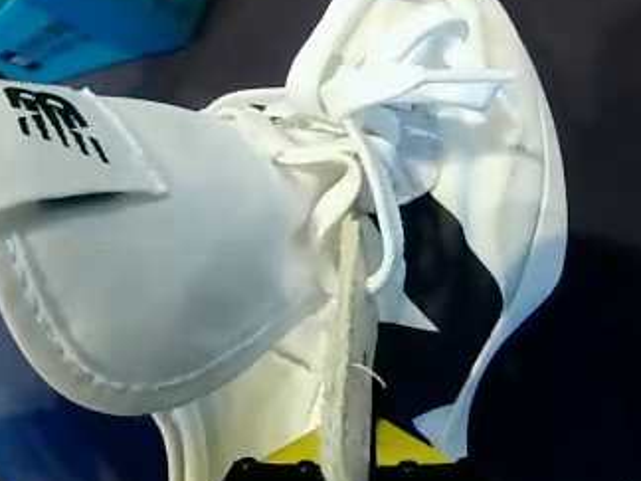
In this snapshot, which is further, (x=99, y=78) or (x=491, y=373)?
(x=99, y=78)

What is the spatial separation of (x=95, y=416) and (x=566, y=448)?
339 millimetres

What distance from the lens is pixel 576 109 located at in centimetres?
15.6

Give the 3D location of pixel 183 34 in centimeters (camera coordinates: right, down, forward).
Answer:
(-11.0, -16.2, 28.7)

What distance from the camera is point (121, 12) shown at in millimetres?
247

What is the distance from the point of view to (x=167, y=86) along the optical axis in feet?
0.980

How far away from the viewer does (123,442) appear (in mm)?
270

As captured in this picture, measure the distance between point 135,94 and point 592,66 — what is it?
335mm

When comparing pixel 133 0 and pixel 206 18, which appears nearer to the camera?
pixel 133 0

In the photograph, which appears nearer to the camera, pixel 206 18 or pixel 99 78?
pixel 206 18

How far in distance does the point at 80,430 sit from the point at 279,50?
0.353 metres

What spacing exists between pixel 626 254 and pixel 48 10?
0.407 m

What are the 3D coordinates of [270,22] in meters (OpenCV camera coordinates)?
(-0.037, -0.148, 0.255)

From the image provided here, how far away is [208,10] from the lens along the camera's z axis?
292 millimetres

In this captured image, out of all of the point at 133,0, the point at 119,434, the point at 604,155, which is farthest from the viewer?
the point at 119,434

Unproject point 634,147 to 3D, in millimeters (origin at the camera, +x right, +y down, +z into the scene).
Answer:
(135, -44, 141)

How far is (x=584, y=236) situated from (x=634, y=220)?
24 mm

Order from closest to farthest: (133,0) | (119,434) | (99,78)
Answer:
(133,0), (119,434), (99,78)

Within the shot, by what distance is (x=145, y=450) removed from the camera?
10.07 inches

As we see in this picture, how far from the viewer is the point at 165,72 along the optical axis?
30.4 cm

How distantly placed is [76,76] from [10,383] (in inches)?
15.19

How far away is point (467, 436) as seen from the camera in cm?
15.9

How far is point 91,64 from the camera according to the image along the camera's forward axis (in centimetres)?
35.8
